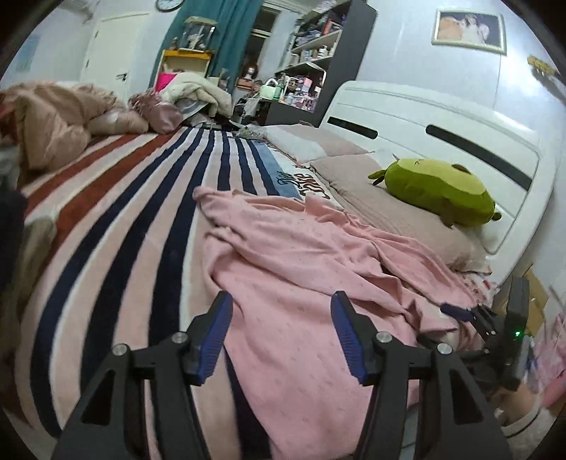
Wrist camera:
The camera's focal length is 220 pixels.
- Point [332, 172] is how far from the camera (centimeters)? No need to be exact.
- 74 cm
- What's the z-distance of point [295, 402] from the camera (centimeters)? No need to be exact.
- 15 cm
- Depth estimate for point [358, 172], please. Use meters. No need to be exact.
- 0.70 m
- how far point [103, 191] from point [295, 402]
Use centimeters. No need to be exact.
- 49 cm
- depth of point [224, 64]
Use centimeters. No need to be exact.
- 202 cm
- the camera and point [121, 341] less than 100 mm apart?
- No
